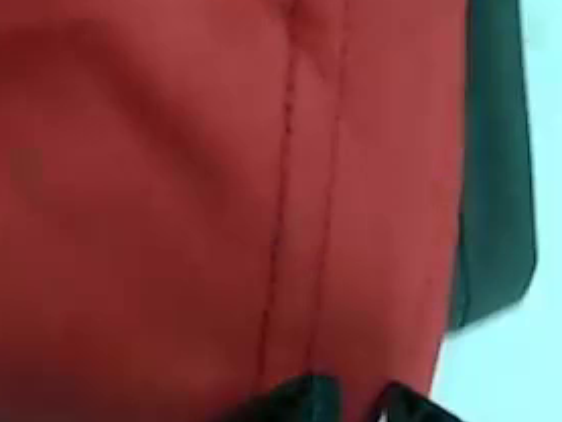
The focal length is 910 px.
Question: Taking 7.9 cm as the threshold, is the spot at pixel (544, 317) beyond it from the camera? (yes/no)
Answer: Yes

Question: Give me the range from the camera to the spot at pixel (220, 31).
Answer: 14.2 cm

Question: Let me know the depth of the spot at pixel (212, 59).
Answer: 14.2 cm

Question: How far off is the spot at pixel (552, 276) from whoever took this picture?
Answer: 15.5 cm

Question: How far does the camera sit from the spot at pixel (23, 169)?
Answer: 15.3 cm

